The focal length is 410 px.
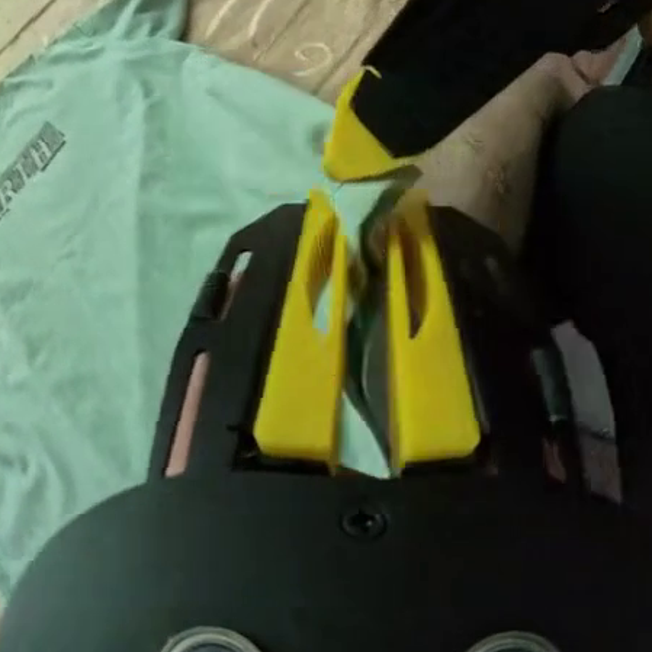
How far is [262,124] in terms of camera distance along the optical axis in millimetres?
338

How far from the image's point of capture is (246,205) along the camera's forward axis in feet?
1.059

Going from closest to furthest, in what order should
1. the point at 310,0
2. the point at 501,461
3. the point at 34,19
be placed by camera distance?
the point at 501,461
the point at 310,0
the point at 34,19

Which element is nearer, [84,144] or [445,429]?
[445,429]

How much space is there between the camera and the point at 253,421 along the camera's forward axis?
0.246 feet

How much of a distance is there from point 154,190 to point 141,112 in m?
0.119

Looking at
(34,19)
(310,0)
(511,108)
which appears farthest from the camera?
(34,19)

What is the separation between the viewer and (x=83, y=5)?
0.486 metres

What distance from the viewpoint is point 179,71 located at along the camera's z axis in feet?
1.246

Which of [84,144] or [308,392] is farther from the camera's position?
[84,144]

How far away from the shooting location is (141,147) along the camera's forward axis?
0.368m

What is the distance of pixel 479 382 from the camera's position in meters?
0.075

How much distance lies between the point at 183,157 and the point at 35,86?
0.365 m

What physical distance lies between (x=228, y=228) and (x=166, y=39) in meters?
0.296

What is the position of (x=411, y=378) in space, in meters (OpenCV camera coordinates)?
(0.016, 0.010, 0.077)

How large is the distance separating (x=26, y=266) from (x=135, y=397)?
21.2cm

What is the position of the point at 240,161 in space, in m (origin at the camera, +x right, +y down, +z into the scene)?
(-0.078, -0.140, 0.335)

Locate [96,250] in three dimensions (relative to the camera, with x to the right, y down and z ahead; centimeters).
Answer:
(-21.8, -5.9, 35.3)

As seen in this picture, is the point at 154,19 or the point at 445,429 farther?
the point at 154,19

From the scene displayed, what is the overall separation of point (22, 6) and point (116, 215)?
75.0cm

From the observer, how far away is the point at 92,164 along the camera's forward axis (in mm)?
384

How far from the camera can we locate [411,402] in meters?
0.075

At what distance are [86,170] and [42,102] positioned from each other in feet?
0.649
